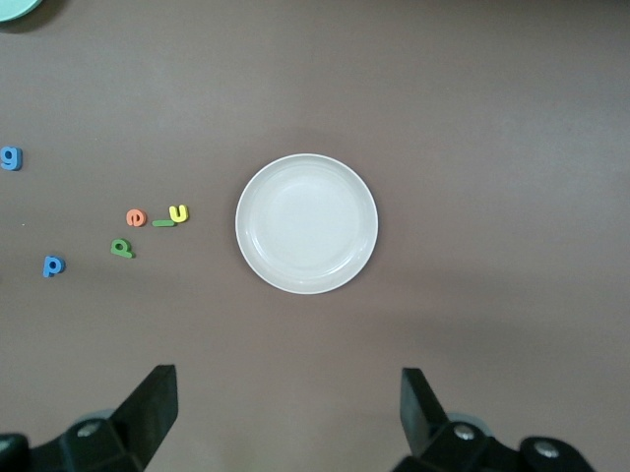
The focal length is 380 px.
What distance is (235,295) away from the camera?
1.901 feet

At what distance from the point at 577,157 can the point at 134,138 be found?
62.9 centimetres

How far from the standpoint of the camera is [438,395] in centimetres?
60.0

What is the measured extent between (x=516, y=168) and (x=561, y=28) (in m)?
0.191

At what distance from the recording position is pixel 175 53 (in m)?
0.519

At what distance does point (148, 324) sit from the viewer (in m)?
0.591

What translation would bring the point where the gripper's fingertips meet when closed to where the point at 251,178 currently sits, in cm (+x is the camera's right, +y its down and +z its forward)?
(-8.4, -14.5, 38.4)

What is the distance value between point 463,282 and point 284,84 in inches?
15.20

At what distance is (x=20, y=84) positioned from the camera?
0.531m

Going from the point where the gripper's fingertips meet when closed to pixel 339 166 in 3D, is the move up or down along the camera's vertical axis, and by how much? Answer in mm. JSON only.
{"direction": "up", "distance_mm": 157}

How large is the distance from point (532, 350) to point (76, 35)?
806mm

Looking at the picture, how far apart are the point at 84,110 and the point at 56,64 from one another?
0.070 metres

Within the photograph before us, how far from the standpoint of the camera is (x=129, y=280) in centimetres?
57.9

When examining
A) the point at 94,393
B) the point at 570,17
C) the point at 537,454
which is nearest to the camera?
the point at 537,454

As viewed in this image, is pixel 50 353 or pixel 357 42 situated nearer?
pixel 357 42

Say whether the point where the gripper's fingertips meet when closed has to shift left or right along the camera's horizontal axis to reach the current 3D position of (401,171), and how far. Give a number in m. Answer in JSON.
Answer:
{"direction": "right", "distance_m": 0.130}

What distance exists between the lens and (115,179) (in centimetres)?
55.1

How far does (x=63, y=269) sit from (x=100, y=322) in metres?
0.097

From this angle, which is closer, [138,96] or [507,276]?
[138,96]

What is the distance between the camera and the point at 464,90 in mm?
521

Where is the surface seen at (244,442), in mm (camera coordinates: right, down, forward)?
(-120, 339, 623)

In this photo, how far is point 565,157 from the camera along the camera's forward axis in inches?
21.02

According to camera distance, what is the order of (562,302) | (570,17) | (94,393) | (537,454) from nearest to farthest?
(537,454), (570,17), (562,302), (94,393)

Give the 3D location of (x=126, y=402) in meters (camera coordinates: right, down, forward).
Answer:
(-0.059, 0.051, 0.117)

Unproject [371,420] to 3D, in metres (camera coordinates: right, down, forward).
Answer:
(0.087, 0.295, 0.610)

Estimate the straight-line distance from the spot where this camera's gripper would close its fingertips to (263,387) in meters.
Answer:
0.483

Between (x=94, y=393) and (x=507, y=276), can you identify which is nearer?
(x=507, y=276)
